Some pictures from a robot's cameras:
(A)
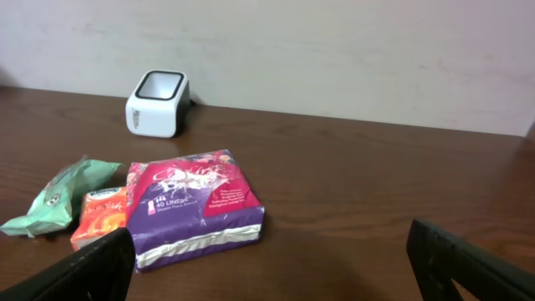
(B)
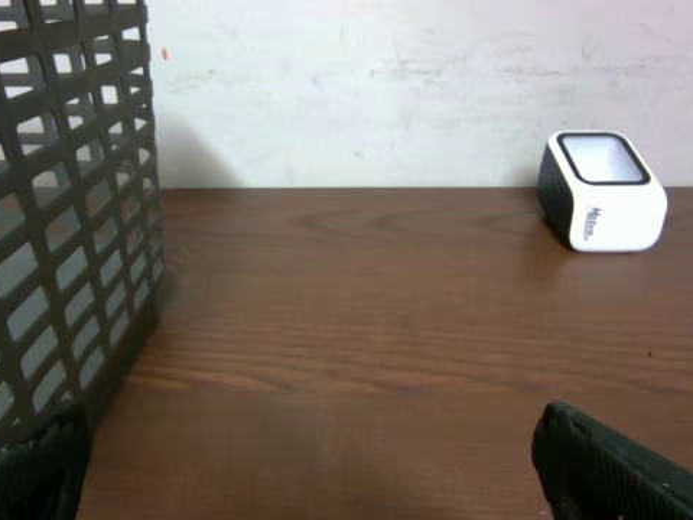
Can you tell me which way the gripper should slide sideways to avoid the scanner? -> left
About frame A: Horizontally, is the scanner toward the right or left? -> left
